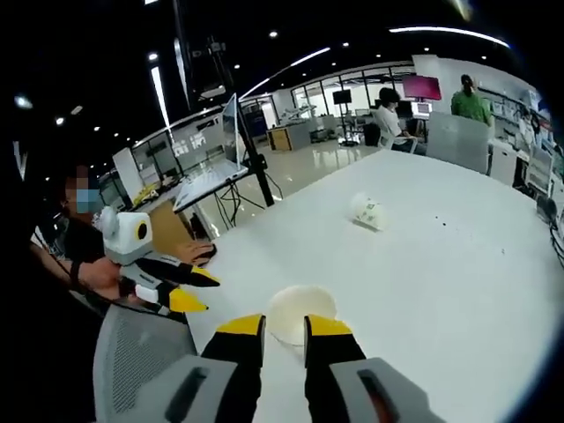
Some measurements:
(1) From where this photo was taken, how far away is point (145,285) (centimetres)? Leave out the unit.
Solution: 18
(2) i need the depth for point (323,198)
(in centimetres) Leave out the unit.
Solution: 60
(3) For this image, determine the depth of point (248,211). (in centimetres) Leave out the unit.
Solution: 243
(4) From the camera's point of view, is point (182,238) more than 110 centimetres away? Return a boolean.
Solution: True
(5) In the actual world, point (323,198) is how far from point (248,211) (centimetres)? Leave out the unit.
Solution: 192
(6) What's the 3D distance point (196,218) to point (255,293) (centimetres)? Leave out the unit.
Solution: 199
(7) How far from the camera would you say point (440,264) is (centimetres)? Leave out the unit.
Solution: 26
